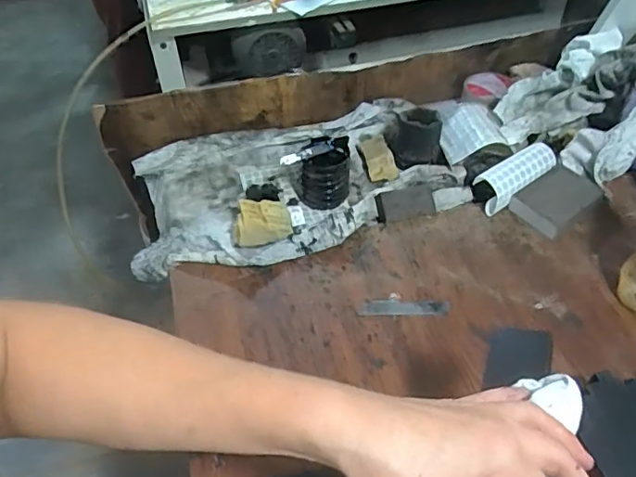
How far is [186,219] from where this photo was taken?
2.326 ft

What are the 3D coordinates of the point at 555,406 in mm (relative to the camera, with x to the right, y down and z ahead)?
(146, 103, 338)

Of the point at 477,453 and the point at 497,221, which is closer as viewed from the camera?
the point at 477,453

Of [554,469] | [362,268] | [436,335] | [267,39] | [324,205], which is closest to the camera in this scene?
[554,469]

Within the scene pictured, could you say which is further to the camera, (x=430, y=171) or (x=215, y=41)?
(x=215, y=41)

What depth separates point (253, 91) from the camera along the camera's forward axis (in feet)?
2.510

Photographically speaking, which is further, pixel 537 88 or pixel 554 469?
pixel 537 88

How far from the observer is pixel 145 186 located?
806 mm

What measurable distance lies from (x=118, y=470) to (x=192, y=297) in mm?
990

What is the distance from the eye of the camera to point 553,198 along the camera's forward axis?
673mm

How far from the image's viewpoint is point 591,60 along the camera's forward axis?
75.4cm

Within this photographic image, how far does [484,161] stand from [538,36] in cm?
22.8

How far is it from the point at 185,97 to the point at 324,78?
19.2 centimetres

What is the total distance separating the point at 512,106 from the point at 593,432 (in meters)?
0.444

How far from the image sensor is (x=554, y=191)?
67.9cm

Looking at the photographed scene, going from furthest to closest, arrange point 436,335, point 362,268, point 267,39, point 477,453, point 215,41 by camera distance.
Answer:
point 215,41
point 267,39
point 362,268
point 436,335
point 477,453

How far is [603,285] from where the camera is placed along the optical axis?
0.609 m

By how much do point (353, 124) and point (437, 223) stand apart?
0.678 ft

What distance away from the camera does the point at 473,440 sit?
0.899 ft

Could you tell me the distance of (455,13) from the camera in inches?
62.27

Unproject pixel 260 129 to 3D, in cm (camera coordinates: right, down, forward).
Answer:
(-8.5, -16.2, 81.9)

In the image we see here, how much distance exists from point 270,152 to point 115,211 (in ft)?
4.504

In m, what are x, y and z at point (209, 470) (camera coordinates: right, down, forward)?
(-0.096, 0.206, 0.487)
